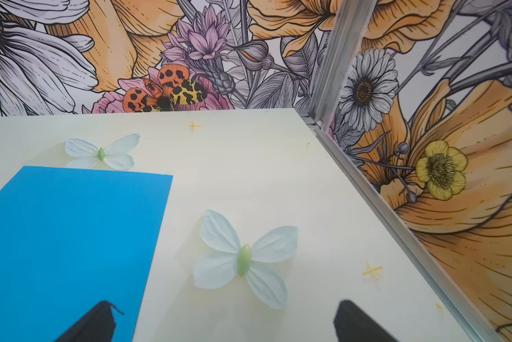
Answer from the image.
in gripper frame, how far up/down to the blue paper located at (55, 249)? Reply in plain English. In the gripper's frame, the vertical correction needed to align with the blue paper located at (55, 249) is 7.6 cm down.
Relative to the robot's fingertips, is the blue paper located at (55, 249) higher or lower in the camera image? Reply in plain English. The blue paper located at (55, 249) is higher in the camera image.
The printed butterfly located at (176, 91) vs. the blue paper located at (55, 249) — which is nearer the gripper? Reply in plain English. For the printed butterfly located at (176, 91) versus the blue paper located at (55, 249), the item nearer the tool tip is the blue paper.
